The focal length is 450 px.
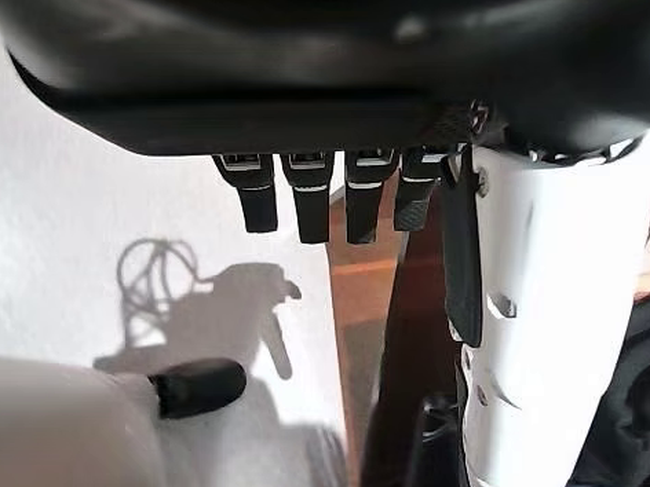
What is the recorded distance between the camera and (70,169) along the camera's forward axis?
593mm

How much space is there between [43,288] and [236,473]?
0.333 meters

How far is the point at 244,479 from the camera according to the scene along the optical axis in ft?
1.813

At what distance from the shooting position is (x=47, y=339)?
0.537 metres

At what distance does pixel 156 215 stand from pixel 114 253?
7.3 centimetres

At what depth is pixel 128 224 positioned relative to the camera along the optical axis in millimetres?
595

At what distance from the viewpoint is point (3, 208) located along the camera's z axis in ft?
1.840

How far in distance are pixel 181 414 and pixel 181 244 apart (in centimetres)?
22.1

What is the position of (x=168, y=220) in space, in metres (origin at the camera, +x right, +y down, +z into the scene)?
(-0.212, -0.030, 0.609)

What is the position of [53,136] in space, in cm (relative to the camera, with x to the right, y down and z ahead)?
(-35.6, -13.8, 59.8)

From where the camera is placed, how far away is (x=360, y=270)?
658mm

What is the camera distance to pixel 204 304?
1.944ft

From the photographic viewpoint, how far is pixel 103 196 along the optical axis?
1.954 ft

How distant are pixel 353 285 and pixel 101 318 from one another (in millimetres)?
336

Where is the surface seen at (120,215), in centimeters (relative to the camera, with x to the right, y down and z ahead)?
(-27.0, -3.6, 59.5)

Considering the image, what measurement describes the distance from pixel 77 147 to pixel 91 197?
2.78 inches

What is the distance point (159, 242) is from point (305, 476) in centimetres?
36.7

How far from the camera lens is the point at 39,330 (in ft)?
1.761
